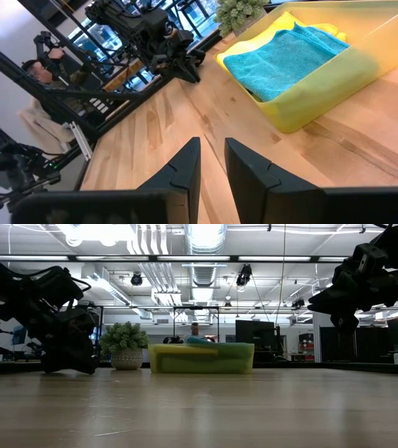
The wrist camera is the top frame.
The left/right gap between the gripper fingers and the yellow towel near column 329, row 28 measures 20 cm right.
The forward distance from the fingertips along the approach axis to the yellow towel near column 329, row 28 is 25 cm.
